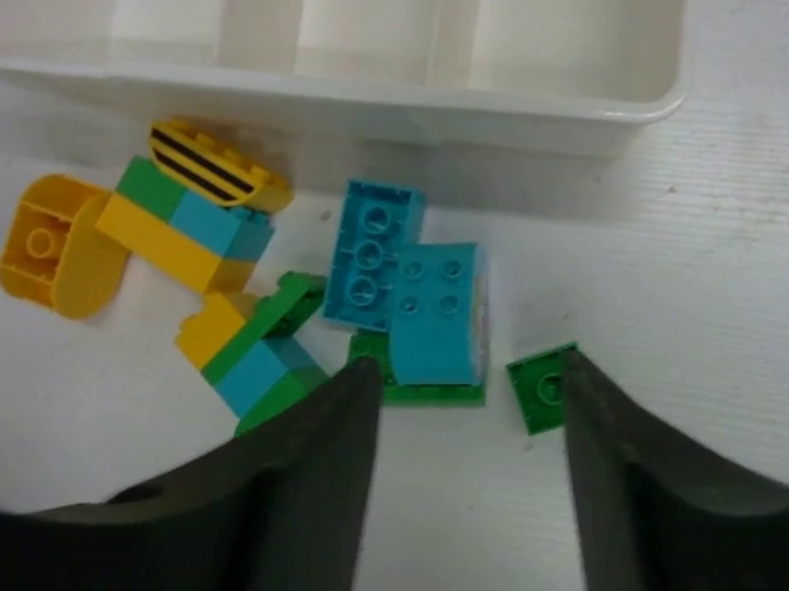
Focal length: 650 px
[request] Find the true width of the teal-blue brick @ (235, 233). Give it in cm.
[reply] 2.1 cm
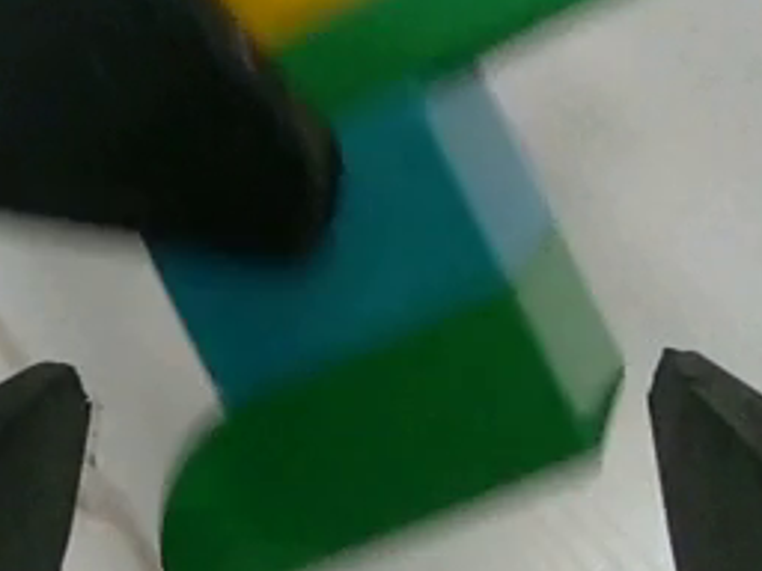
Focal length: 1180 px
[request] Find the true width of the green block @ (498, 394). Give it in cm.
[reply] 1.7 cm
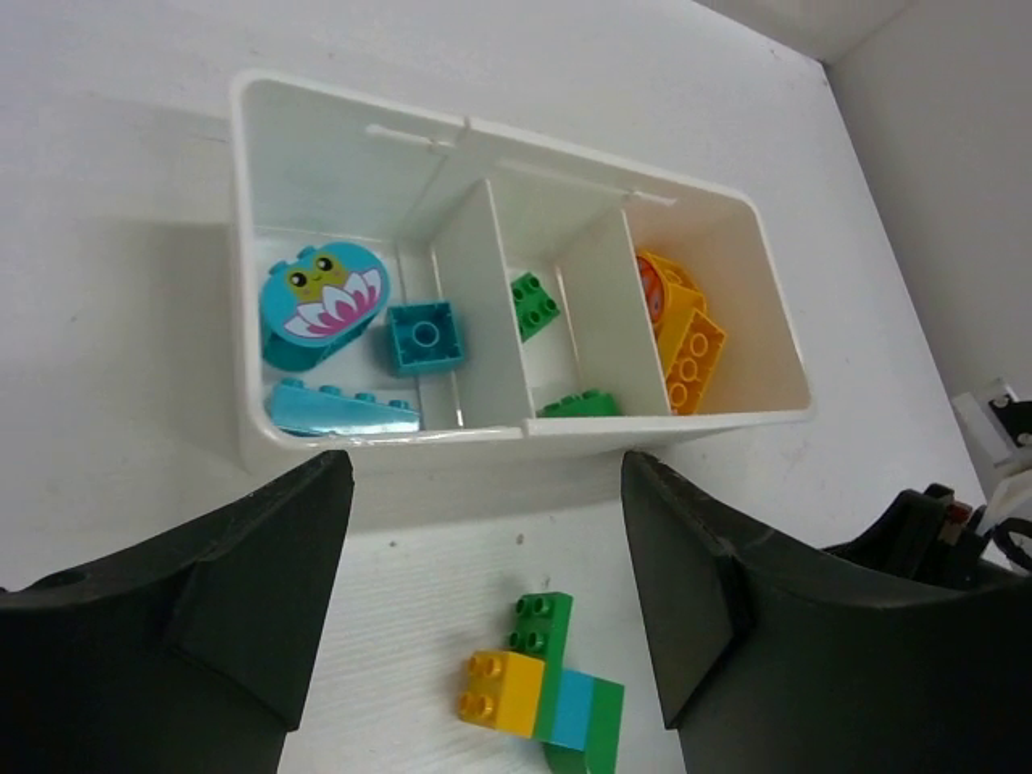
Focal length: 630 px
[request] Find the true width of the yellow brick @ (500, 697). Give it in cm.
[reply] 3.2 cm
